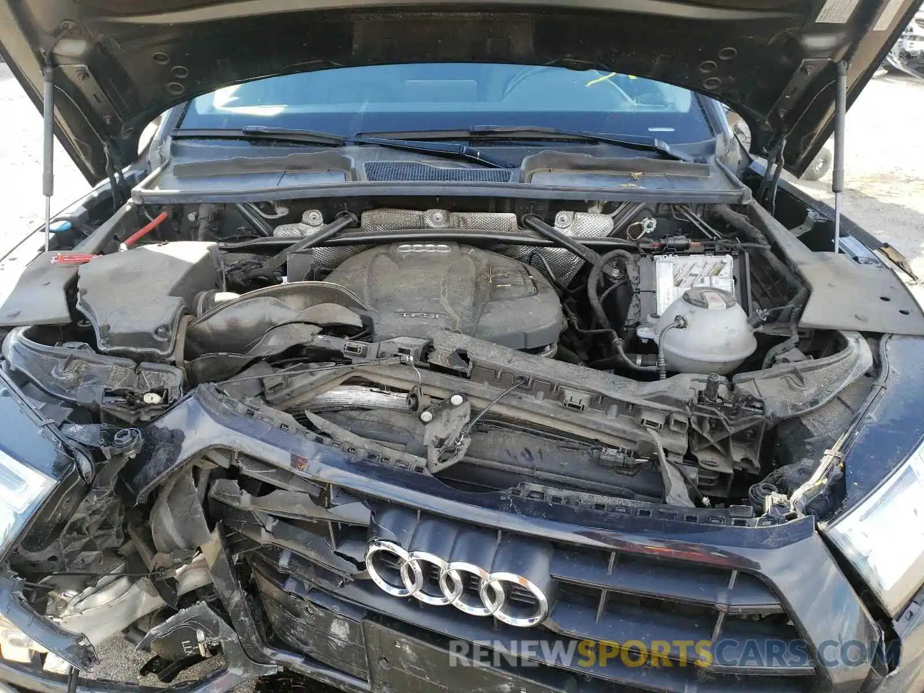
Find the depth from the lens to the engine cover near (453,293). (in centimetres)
About 175.3 centimetres

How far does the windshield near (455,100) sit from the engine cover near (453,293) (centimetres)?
About 64.6 centimetres

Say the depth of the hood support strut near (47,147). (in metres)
About 1.905 metres

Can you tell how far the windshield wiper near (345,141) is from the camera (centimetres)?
About 212.1 centimetres

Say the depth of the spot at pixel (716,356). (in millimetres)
About 1668 millimetres

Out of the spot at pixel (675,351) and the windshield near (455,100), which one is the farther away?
The windshield near (455,100)

